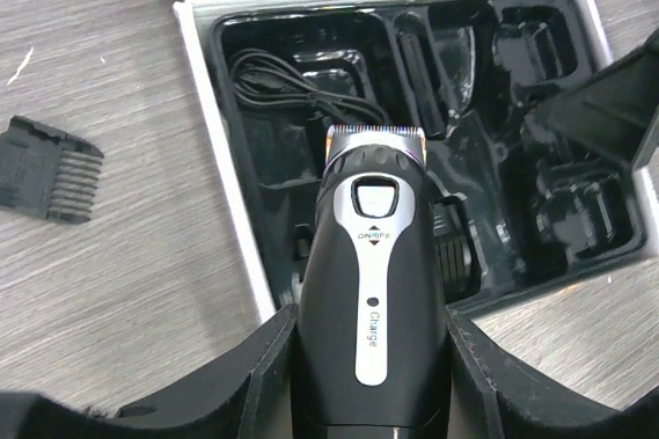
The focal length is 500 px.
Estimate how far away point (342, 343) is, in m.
0.109
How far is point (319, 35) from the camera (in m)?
0.303
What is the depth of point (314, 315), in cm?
11.6
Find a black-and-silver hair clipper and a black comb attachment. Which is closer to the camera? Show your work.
Black-and-silver hair clipper: at (375, 269), depth ≈ 12.0 cm
Black comb attachment: at (44, 184), depth ≈ 27.1 cm
Depths: 12.0 < 27.1
Answer: black-and-silver hair clipper
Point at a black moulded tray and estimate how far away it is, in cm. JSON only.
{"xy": [583, 211], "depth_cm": 33.2}
